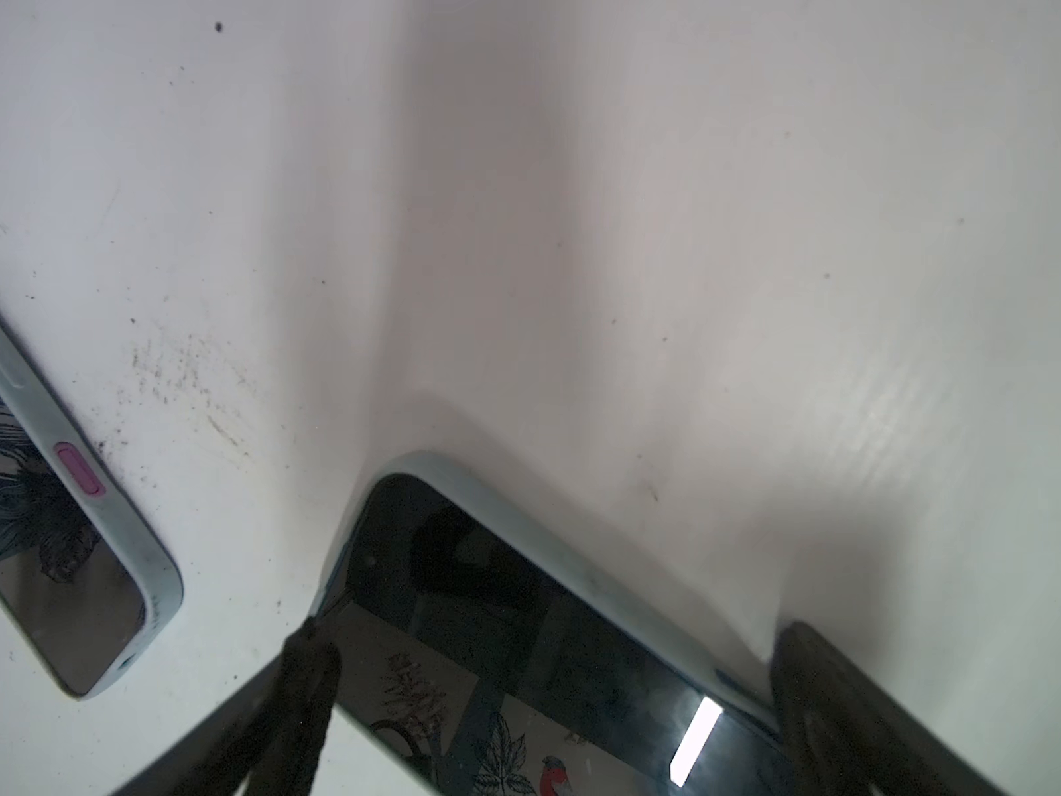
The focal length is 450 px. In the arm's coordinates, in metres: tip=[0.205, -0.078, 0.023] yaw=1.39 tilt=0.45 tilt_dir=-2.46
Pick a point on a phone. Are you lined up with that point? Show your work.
Phone: pixel (71, 559)
Where the gripper would land: (559, 635)
Gap right in the picture ≈ -0.168 m
Gap up in the picture ≈ -0.010 m (as if seen from straight overhead; perspective puts the point's pixel above the landing spot)
Picture right, in the arm's axes = (cos(yaw), sin(yaw)) = (cos(1.39), sin(1.39)) = (0.180, 0.984)
Picture up, in the arm's axes = (-sin(yaw), cos(yaw)) = (-0.984, 0.180)
Move = gap right × picture right + gap up × picture up = -0.168 × (0.180, 0.984) + (-0.010) × (-0.984, 0.180) = (-0.020, -0.167) m
Goal = tip + move = (0.205, -0.078) + (-0.020, -0.167) = (0.185, -0.245) m
Length of the move = √((-0.020)² + (-0.167)²) = 0.168 m
Lined up (within 0.02 m)? 0.168 ≥ 0.02, so no
